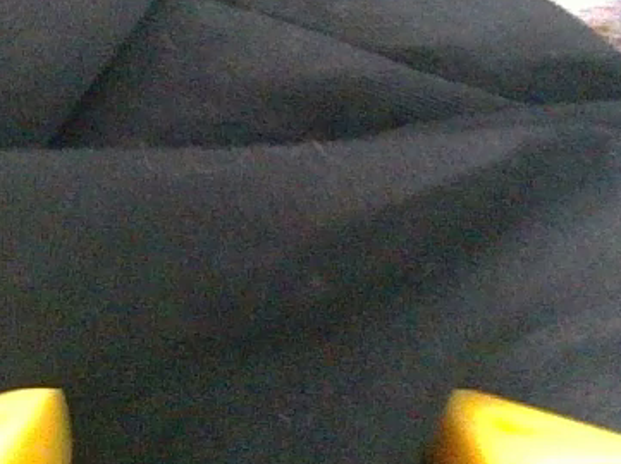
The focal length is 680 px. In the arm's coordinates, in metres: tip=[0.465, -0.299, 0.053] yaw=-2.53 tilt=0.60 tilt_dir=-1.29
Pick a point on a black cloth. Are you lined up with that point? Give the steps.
Black cloth: pixel (92, 88)
Where the gripper would land if lowered vertically: (245, 428)
Offset right in the image ~ -0.021 m
Offset up in the image ~ 0.052 m
Image right, in the arm's axes = (cos(yaw), sin(yaw)) = (cos(-2.53), sin(-2.53)) = (-0.819, -0.574)
Image up, in the arm's axes = (-sin(yaw), cos(yaw)) = (0.574, -0.819)
Move = offset right * image right + offset up * image up = -0.021 * (-0.819, -0.574) + 0.052 * (0.574, -0.819) = (0.047, -0.031) m
New position = tip + move = (0.465, -0.299) + (0.047, -0.031) = (0.512, -0.330) m
Distance to move = sqrt(0.047**2 + (-0.031)**2) = 0.056 m
Lined up (within 0.02 m)? 0.056 >= 0.02, so no
